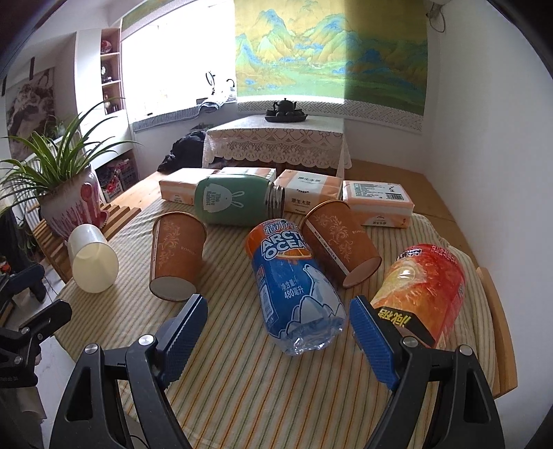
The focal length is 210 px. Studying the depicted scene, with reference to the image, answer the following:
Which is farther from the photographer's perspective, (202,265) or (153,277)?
(202,265)

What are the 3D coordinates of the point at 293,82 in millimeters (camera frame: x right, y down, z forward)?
(114, -1168, 1265)

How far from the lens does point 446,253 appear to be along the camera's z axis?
0.142m

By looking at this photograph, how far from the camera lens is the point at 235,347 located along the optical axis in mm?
179

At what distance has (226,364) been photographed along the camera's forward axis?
0.541ft

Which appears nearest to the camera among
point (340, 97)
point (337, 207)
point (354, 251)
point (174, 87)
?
point (354, 251)

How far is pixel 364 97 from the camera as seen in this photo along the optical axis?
1.188 meters

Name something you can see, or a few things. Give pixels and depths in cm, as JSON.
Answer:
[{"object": "blue bottle", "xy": [293, 290], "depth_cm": 15.3}, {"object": "orange cup", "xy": [176, 256], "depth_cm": 19.8}]

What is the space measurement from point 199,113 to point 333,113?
3.741 feet

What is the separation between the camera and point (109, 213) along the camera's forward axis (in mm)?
400

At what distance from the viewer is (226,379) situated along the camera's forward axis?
0.504 ft

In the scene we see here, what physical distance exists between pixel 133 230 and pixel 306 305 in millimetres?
342

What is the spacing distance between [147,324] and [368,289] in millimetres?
255

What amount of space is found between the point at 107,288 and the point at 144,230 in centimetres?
13.2

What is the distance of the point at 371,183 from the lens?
335 millimetres

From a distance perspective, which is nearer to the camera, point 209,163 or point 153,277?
point 153,277

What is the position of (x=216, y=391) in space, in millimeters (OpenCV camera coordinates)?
(-53, 131, 144)

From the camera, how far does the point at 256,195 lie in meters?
0.276
